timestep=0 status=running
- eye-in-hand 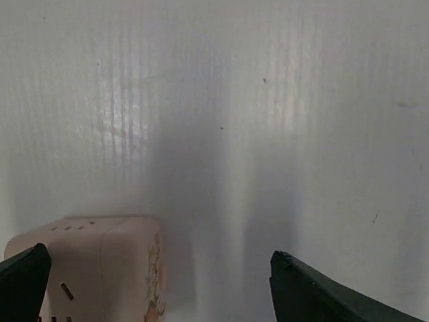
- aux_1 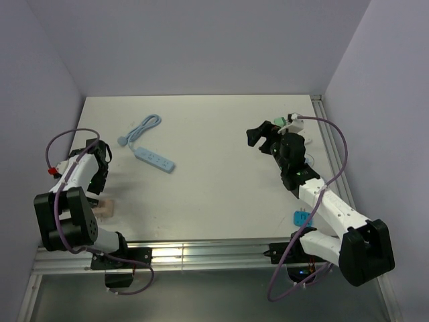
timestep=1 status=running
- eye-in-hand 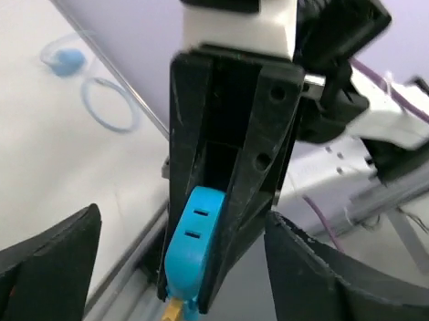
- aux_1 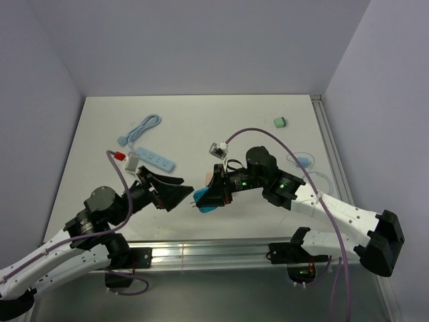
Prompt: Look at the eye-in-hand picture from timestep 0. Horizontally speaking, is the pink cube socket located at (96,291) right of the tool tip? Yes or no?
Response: No

